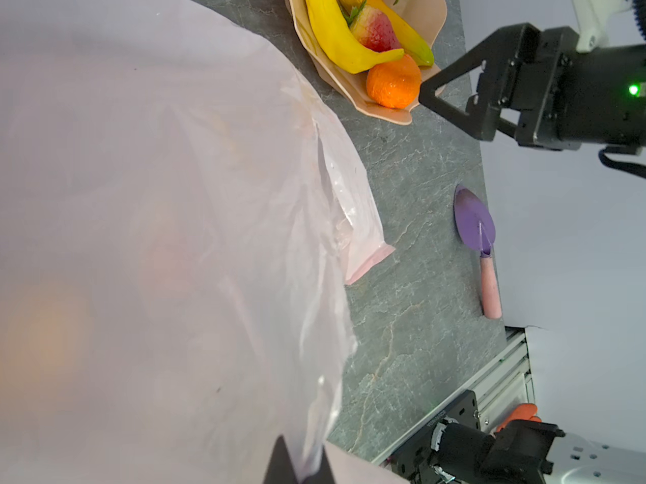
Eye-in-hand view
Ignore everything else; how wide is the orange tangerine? Maybe 5.6 cm.
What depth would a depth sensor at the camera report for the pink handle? It's roughly 57.3 cm from the lens.
